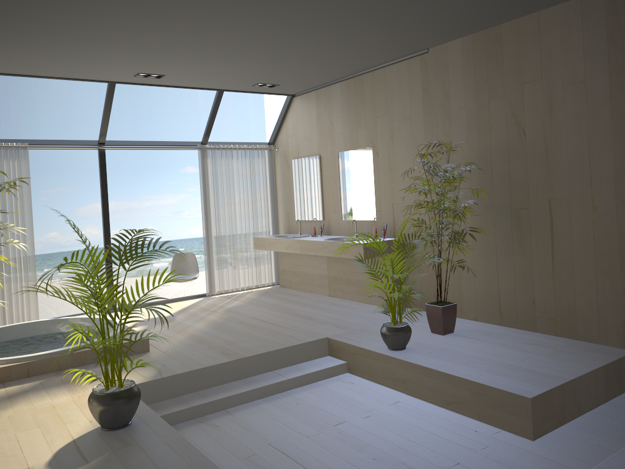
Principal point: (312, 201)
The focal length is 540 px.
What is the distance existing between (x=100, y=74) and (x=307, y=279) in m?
3.63

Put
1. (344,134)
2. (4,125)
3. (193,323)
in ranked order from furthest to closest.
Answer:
1. (4,125)
2. (344,134)
3. (193,323)

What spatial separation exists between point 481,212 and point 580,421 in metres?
2.11

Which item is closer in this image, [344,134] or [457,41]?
[457,41]

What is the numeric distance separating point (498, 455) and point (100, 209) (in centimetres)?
1533

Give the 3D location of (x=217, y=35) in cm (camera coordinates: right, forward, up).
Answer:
(-83, 471, 145)

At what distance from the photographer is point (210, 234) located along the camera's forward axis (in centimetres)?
746

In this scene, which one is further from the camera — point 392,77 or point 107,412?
point 392,77

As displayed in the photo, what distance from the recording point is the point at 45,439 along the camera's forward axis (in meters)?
3.09

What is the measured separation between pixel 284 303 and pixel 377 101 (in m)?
2.71

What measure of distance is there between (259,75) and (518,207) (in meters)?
3.26

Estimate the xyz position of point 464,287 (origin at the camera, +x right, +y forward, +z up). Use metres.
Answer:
(1.50, 5.36, -0.85)

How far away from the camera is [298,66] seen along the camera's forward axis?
237 inches

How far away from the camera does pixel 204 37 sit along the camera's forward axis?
15.6 ft

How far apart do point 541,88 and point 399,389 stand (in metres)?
2.76

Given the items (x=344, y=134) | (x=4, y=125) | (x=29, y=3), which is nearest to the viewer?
(x=29, y=3)

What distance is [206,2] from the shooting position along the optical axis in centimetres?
393

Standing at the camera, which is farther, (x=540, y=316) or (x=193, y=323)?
(x=193, y=323)

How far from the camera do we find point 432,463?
10.2 feet

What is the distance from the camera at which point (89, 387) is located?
3.96m

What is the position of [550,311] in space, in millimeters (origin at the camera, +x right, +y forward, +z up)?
(2037, 4618, -932)

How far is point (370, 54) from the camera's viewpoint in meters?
5.67

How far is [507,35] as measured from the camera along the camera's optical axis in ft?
15.8
